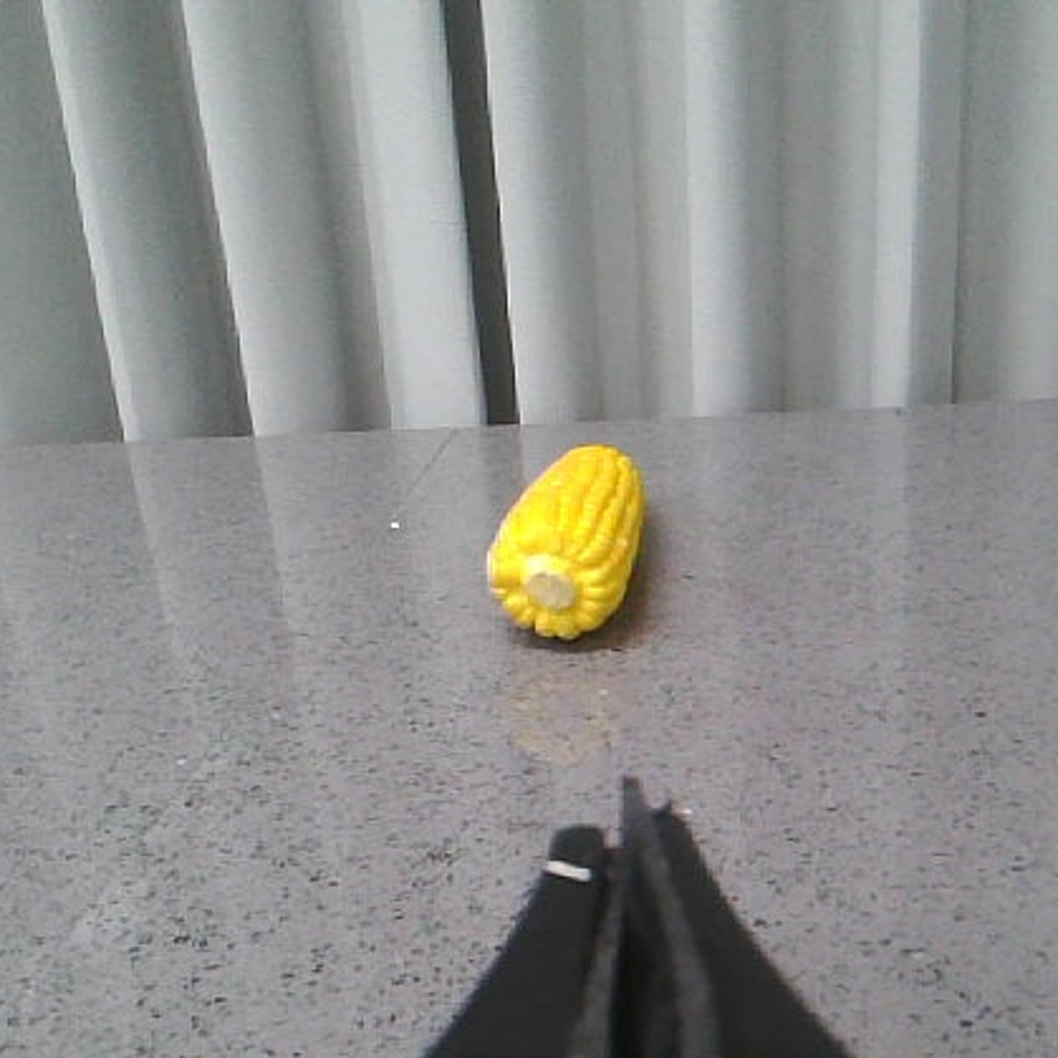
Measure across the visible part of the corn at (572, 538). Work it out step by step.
Physical size ~ 5.2 cm
Edge pixels: (511, 508), (633, 569)
Size in the image = sqrt((633 - 511)**2 + (569 - 508)**2) = 136 px
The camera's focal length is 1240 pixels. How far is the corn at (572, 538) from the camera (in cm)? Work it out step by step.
Depth = focal length * physical size / size in the image = 1240 * 5.2 / 136 = 47.4 cm
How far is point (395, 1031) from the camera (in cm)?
26.4
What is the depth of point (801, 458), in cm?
67.0
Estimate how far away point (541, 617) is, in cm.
43.7
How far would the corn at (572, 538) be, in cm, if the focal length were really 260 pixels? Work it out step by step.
Depth = focal length * physical size / size in the image = 260 * 5.2 / 136 = 9.9 cm
